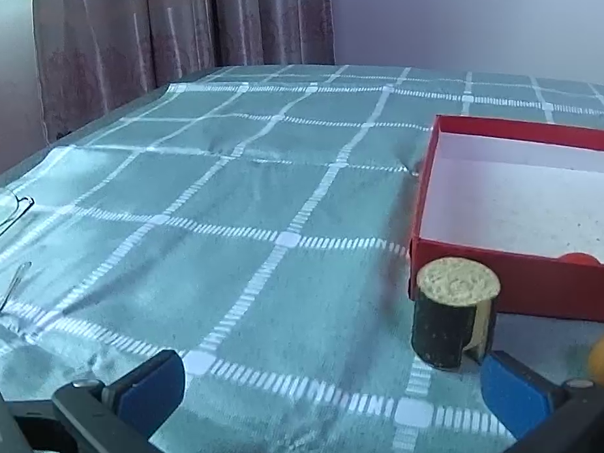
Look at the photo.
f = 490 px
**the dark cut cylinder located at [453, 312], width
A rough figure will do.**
32 millimeters.

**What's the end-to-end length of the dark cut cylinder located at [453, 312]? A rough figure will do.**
46 millimeters.

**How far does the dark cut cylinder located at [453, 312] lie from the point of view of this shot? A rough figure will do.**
175 millimeters.

